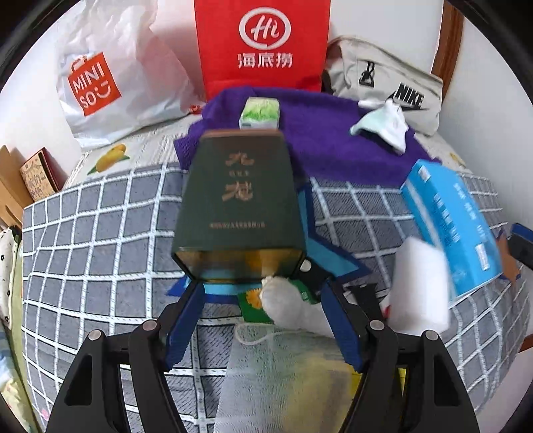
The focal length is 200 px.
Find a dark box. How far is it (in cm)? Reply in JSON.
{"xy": [239, 230], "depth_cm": 11.2}
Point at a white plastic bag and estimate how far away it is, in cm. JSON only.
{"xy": [121, 92], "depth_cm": 19.1}
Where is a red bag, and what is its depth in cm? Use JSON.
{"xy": [282, 56], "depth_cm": 25.9}
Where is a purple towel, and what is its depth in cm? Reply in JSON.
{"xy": [315, 122], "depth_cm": 29.3}
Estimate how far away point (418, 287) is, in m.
0.119
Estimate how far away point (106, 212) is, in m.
0.181
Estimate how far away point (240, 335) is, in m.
0.133
